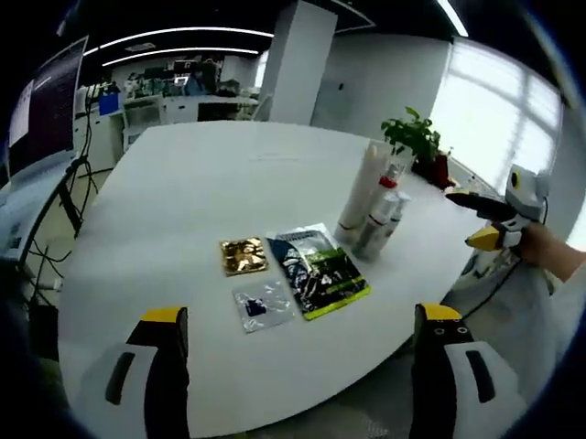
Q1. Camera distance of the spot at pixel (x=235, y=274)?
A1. around 0.248 m

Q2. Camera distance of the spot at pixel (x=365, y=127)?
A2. around 2.692 m

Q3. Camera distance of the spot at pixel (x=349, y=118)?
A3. around 2.885 m

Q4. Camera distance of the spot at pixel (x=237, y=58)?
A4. around 3.650 m

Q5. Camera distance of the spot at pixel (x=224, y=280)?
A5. around 0.237 m

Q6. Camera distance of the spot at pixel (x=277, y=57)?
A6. around 2.087 m

